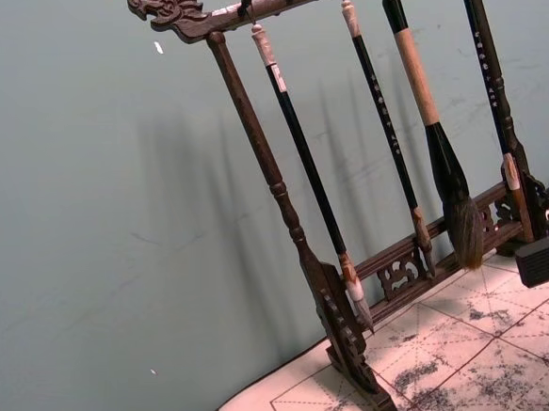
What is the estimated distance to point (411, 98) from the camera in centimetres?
41.4

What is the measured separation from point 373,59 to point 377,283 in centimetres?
23.4

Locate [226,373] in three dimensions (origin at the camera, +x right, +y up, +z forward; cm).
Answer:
(-5.1, -17.9, 39.4)

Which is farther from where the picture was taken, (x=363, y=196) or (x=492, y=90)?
(x=363, y=196)

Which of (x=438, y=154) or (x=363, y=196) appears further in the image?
(x=363, y=196)

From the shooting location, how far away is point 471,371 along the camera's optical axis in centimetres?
27.2

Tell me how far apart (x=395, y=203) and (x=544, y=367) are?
0.697ft

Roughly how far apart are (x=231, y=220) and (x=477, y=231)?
223 millimetres

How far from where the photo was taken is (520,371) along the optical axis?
0.26 m

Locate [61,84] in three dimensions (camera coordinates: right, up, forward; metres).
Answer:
(-0.177, 0.101, 0.309)

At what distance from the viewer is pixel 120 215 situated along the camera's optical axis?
0.34 meters

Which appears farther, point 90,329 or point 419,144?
point 419,144

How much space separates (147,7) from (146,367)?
32.1 centimetres

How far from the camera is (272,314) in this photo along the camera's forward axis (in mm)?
401

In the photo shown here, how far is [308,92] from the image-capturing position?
374 mm

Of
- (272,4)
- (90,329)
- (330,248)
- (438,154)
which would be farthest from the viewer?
(330,248)

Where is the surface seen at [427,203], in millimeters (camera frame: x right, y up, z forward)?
(181, 2, 437)

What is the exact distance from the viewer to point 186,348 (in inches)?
14.93

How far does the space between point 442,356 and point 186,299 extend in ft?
0.78

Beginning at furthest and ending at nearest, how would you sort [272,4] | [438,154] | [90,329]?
[90,329] > [438,154] > [272,4]

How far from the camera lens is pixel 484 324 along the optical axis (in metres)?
0.30

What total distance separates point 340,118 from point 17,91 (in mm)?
291

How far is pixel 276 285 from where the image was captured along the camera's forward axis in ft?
1.31
